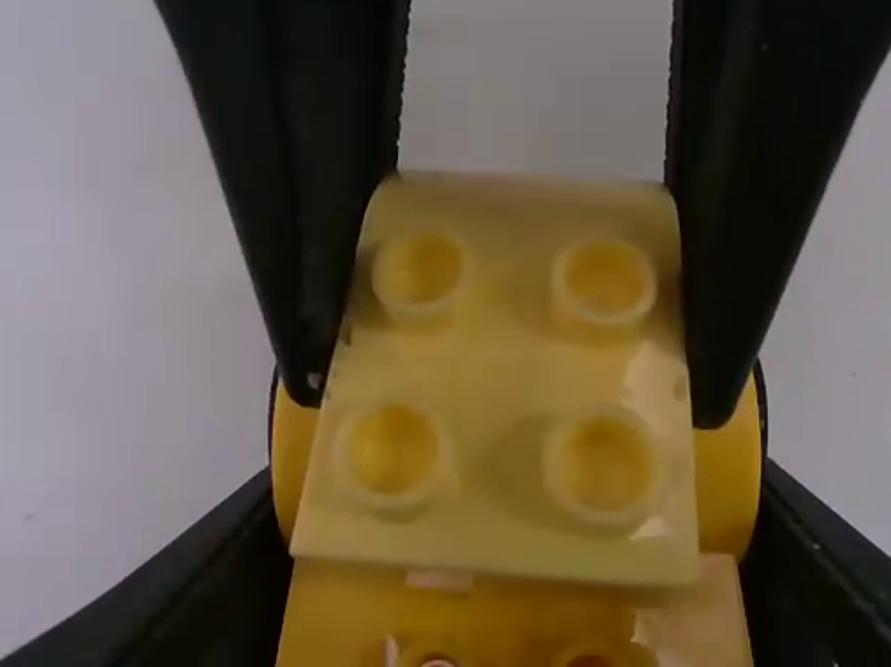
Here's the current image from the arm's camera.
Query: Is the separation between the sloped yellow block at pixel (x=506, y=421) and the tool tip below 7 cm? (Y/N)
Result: Y.
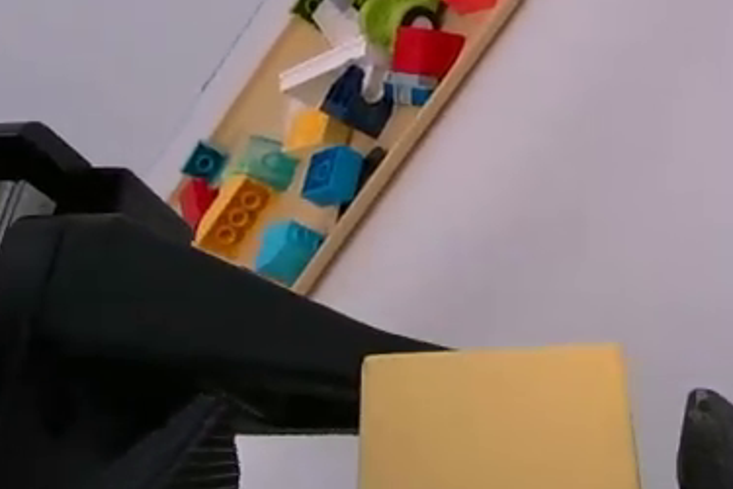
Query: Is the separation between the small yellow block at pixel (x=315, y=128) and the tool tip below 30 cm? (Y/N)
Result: N.
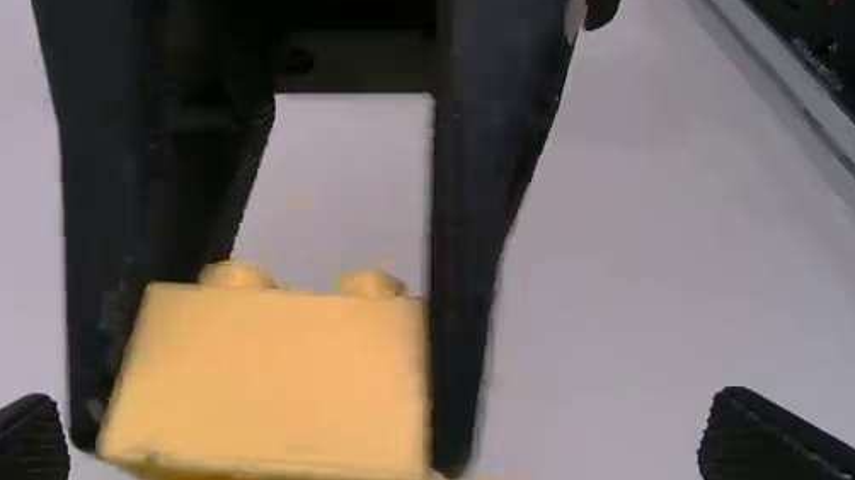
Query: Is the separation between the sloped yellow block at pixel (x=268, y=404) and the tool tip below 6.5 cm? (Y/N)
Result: Y.
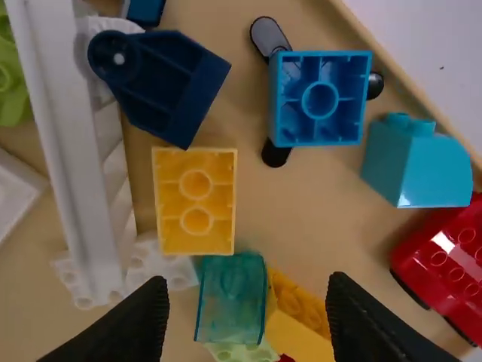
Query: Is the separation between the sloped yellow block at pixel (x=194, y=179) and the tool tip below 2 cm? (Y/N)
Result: N.
